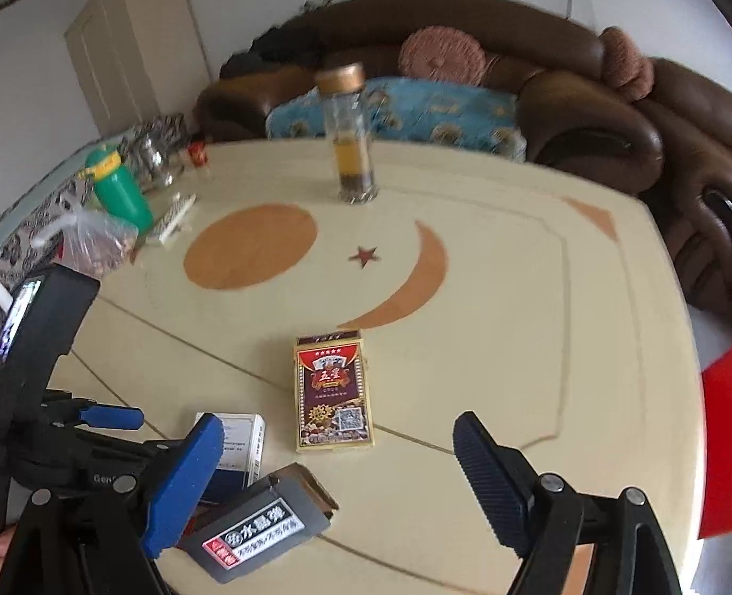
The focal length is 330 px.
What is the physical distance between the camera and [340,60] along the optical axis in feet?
4.39

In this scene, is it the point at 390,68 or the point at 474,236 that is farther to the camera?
the point at 390,68

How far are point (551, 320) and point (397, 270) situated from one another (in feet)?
0.60

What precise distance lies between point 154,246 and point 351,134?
378 millimetres

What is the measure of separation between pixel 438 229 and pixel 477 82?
1.12m

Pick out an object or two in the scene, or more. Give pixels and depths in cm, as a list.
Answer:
- card box [333,391]: 25.0 cm
- grey carton [255,524]: 16.7 cm
- cream table [475,341]: 30.0 cm

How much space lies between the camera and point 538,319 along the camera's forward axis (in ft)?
1.02

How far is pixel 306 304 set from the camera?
0.35 metres

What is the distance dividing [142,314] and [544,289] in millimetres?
508

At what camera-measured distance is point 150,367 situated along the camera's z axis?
310mm

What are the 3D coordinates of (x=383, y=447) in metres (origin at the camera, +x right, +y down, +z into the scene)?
(0.016, 0.117, 0.240)

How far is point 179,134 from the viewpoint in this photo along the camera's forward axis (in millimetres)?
1544

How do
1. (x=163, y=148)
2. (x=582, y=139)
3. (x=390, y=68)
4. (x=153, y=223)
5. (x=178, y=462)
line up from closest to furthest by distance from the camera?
(x=178, y=462)
(x=153, y=223)
(x=163, y=148)
(x=582, y=139)
(x=390, y=68)

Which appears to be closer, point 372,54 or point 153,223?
point 153,223

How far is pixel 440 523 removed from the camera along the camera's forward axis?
0.638 ft

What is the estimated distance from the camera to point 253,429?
235mm

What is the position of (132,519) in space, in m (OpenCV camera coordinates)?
(-0.054, 0.051, 0.049)

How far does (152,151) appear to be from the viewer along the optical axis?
59.0 cm
